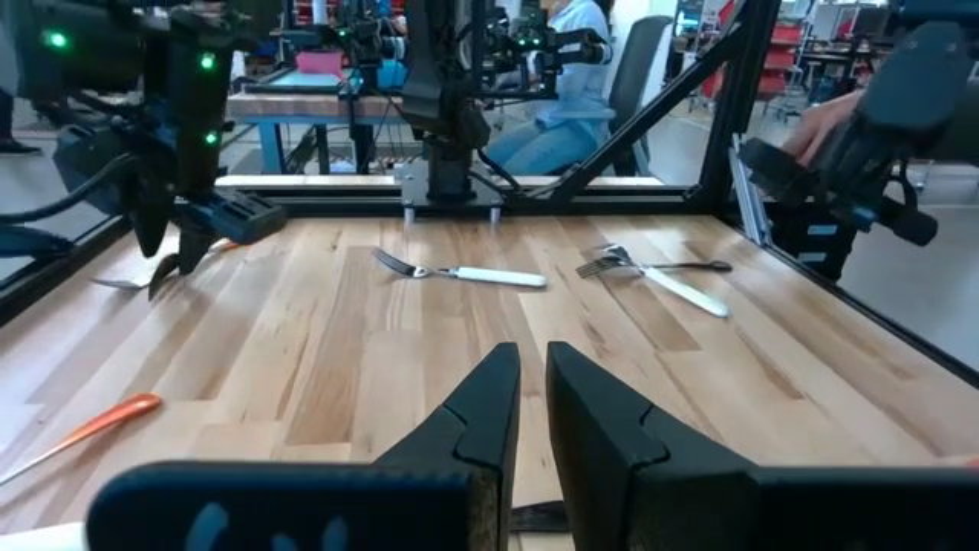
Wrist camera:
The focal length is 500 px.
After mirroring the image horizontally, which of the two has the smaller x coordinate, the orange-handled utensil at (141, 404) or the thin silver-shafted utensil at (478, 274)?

the thin silver-shafted utensil

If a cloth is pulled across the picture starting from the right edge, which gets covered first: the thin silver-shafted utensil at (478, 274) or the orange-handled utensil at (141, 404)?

the thin silver-shafted utensil

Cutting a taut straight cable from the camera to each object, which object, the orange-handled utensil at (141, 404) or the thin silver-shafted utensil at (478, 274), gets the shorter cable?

the orange-handled utensil

